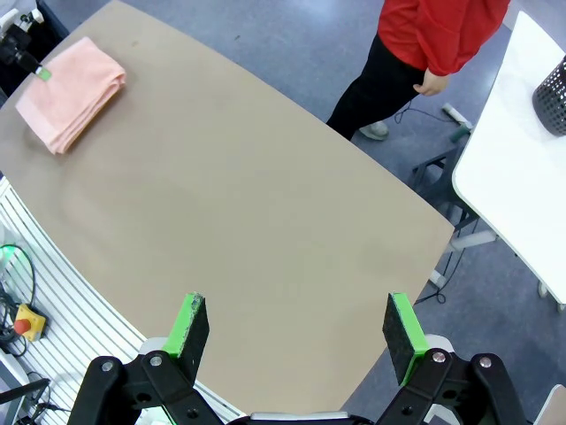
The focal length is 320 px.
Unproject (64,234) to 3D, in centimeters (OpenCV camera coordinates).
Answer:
(-49.0, 3.5, 59.4)

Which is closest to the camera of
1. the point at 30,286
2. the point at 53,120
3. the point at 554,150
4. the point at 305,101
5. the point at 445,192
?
the point at 53,120

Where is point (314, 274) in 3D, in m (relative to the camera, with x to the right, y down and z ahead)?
(0.060, 0.111, 0.631)

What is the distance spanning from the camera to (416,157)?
5.717ft

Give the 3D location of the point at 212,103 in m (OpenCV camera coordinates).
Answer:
(-0.164, -0.264, 0.689)

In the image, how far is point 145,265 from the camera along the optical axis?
0.60 m

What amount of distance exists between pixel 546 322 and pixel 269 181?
7.313 feet

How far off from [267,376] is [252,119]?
1.785 ft

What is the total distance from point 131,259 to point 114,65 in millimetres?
452

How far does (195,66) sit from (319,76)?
1.21m

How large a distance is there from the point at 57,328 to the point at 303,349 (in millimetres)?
655

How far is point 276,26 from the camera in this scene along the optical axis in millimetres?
1801

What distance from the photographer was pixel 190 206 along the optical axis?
63.5 cm

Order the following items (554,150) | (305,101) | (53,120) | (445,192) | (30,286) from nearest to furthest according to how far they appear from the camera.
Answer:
(53,120)
(30,286)
(554,150)
(445,192)
(305,101)

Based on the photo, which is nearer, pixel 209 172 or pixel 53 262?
pixel 209 172

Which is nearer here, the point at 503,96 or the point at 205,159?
the point at 205,159

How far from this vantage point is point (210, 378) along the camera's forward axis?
568 mm

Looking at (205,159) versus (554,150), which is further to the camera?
(554,150)

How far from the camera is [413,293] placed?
2.111 feet

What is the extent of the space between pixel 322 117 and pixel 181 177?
3.976 feet

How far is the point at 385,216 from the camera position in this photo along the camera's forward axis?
673 millimetres

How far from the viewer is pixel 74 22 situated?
172.3cm

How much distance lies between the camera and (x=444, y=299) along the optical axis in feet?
5.14
